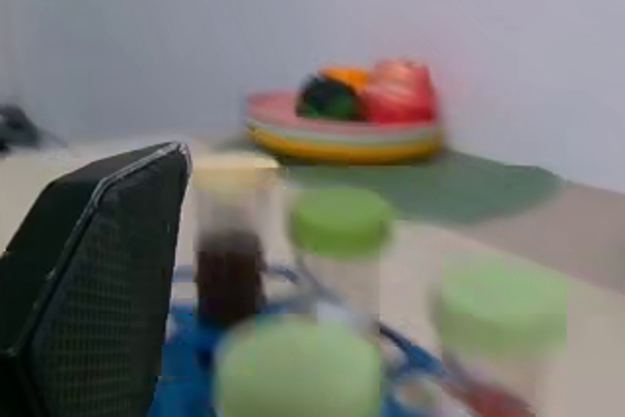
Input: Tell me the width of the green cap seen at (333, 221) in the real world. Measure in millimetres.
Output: 31 mm
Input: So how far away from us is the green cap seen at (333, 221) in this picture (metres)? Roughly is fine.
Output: 0.22 m
